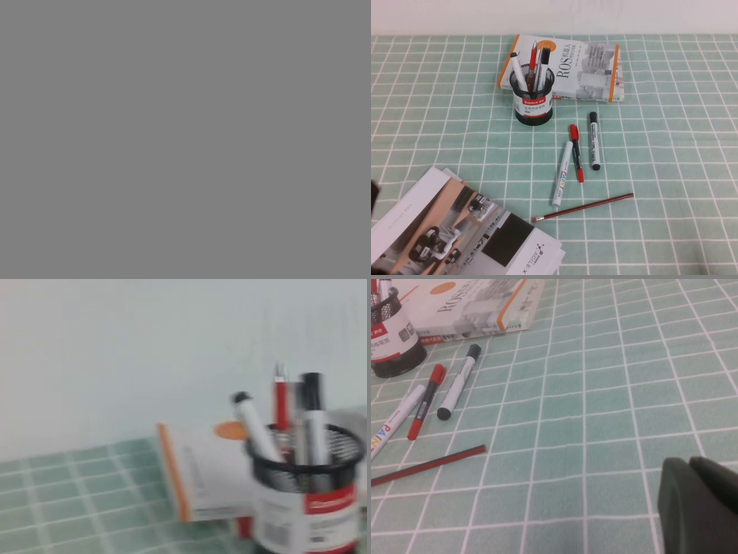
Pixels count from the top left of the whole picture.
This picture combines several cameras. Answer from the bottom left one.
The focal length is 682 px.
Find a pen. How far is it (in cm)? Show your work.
Location: (256, 427)
Edges: (238, 393), (270, 459)
Apparent span = sqrt((270 - 238)^2 + (459 - 393)^2) = 73 px
Real span ≈ 5.8 cm
Distance from the camera = focal length * real span / apparent span = 682 * 5.8 / 73 = 54.2 cm
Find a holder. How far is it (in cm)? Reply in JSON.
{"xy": [307, 519], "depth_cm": 49.6}
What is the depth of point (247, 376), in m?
0.80
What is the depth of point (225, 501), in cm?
58.5
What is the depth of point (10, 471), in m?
0.74
